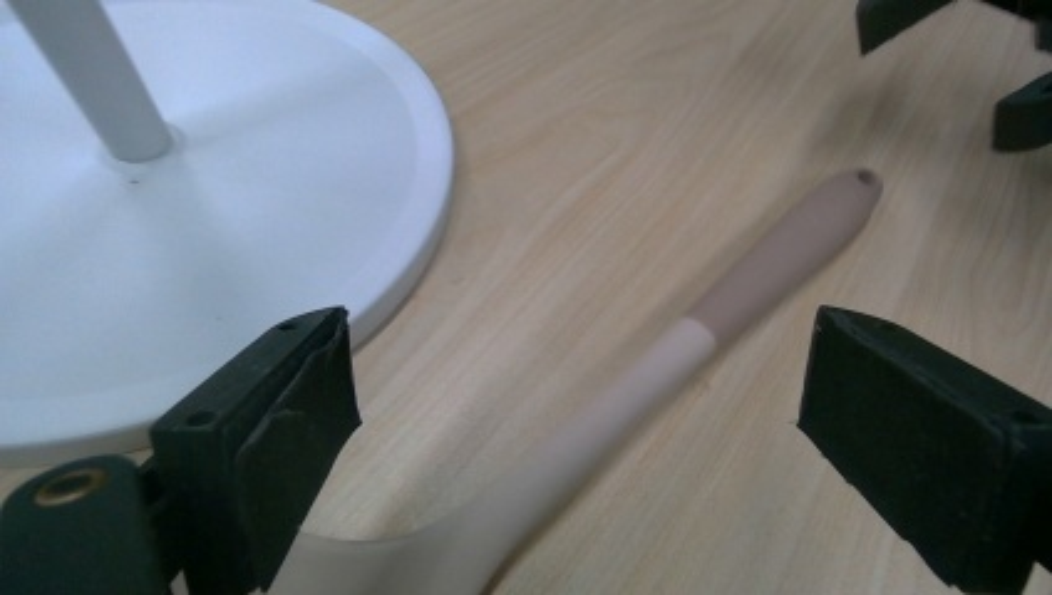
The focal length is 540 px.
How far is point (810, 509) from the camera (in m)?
0.152
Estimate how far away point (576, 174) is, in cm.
21.6
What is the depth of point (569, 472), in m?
0.149
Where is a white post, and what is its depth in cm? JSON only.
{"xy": [110, 115], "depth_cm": 16.2}
